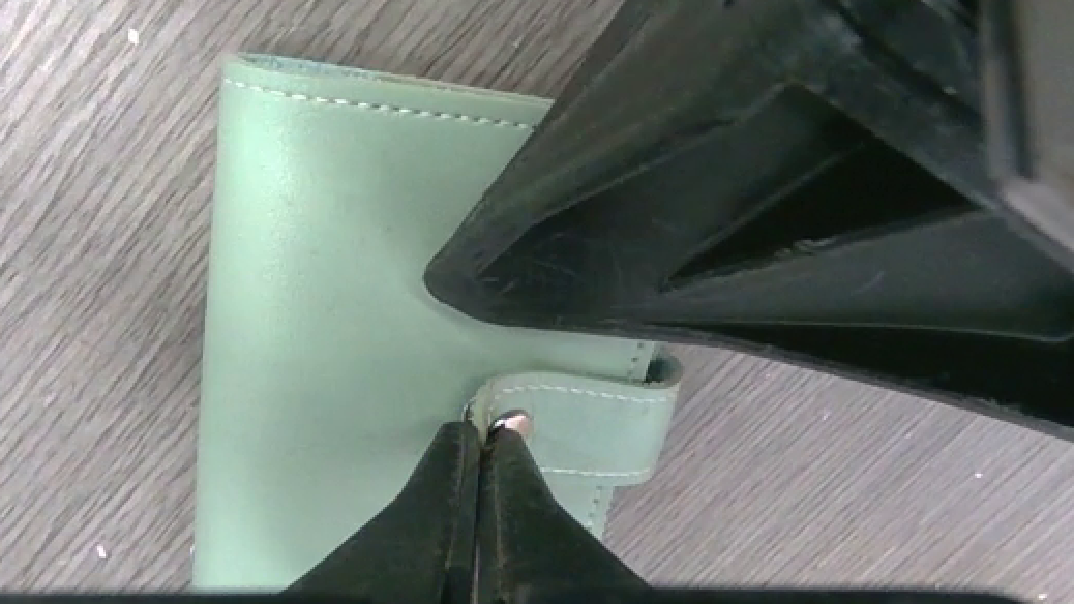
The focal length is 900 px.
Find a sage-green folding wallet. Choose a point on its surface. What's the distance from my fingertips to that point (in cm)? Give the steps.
Where the fingertips would meet: at (474, 444), depth ~ 14.9 cm
Sage-green folding wallet: at (359, 154), depth ~ 13.5 cm
Forward = object depth - fingertip depth = 13.5 - 14.9 = -1.4 cm
Right of the fingertips ~ -1.7 cm
Down from the fingertips ~ -4.5 cm
Total distance = sqrt(forward**2 + right**2 + down**2) = sqrt((-1.4)**2 + (-1.7)**2 + (-4.5)**2) = 5.0 cm
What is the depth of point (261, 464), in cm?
15.8
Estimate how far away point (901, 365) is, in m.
0.106
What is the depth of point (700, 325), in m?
0.119
